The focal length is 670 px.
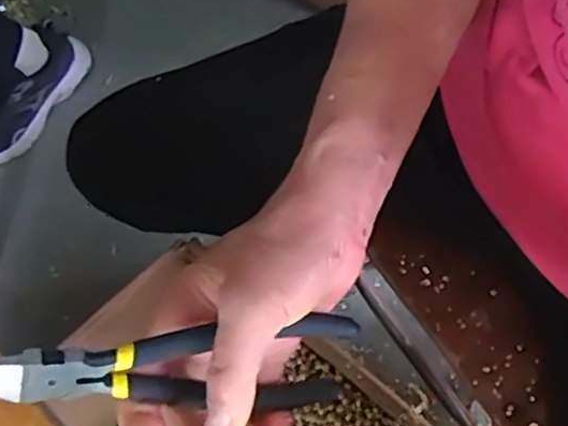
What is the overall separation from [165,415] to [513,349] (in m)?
0.326

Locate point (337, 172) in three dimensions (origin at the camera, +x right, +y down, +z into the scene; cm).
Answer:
(2.3, -1.7, 28.3)

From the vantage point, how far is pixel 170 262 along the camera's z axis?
0.673m

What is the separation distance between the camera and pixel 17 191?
105.6 cm

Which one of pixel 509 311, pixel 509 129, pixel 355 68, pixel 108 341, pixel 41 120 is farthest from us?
pixel 41 120

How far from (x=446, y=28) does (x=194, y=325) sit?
191 millimetres

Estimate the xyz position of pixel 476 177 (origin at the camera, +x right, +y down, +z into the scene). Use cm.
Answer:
(11.3, -2.1, 38.6)

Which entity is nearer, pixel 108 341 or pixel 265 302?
pixel 265 302

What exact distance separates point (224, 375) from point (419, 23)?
187 millimetres

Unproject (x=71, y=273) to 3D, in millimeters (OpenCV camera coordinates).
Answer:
(-311, 88, 991)

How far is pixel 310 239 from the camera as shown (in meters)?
0.263

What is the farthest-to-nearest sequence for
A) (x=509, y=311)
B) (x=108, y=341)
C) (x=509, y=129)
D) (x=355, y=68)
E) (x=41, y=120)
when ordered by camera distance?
(x=41, y=120)
(x=108, y=341)
(x=509, y=311)
(x=509, y=129)
(x=355, y=68)

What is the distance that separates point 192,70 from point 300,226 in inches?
13.29

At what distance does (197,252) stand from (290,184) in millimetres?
415

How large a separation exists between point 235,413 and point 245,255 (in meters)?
0.061

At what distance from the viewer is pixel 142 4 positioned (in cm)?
111.2

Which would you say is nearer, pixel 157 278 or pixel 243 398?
pixel 243 398

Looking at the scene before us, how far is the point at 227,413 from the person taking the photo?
0.851 feet

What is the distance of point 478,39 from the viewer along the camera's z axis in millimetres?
382

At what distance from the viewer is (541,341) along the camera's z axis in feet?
1.659

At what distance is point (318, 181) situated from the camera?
277mm

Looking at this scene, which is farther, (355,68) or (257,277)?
(355,68)

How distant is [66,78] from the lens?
3.447 feet
